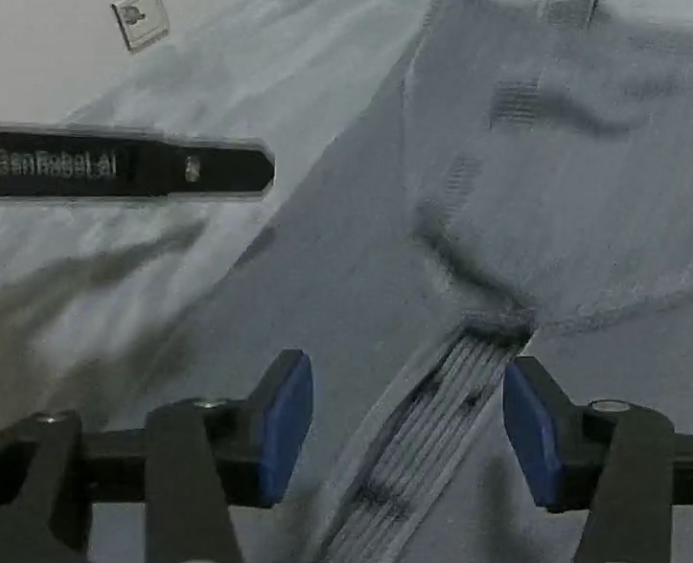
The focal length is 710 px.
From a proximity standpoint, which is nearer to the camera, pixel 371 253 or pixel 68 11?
pixel 371 253

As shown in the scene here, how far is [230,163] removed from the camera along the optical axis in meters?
0.206

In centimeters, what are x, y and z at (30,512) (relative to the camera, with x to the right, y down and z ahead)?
(-3.3, 2.5, 6.9)

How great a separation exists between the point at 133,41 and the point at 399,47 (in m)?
0.890

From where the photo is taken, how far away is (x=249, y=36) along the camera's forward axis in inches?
17.16

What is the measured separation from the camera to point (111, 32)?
3.586ft

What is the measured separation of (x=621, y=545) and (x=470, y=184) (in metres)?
0.212

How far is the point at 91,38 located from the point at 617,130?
100.7 cm

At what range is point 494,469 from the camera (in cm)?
18.7

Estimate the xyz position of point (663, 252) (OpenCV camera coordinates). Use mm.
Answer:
(101, -8, 219)

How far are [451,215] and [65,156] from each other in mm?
135

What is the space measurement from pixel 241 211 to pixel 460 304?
0.120 m

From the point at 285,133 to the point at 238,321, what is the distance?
0.128 m

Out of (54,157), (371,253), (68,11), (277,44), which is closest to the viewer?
(54,157)

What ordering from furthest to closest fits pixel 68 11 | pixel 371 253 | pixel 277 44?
pixel 68 11, pixel 277 44, pixel 371 253

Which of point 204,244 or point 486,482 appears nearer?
point 486,482

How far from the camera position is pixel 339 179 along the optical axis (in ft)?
0.935

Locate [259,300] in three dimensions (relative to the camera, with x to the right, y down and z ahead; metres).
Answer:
(-0.030, 0.007, 0.252)

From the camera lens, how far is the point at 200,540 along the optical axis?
68 millimetres

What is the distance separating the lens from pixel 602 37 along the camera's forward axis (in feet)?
1.084

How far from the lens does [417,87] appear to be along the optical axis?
1.025ft

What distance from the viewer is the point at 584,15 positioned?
0.344 metres

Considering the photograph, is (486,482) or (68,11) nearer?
(486,482)
